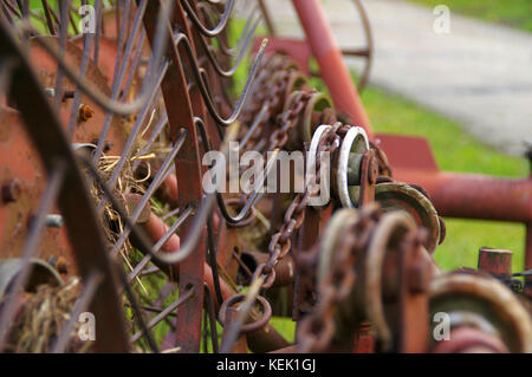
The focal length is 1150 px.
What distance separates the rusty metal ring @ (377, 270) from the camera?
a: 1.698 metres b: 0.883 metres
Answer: b
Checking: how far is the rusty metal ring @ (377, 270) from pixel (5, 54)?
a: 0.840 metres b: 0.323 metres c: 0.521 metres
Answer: b
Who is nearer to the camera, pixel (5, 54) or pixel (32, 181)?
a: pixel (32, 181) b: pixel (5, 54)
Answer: b
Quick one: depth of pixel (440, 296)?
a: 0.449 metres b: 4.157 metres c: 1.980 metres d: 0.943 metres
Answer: d
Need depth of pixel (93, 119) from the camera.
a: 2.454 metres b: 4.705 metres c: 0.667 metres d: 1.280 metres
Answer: d
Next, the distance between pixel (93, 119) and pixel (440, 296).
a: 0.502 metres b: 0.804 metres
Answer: a
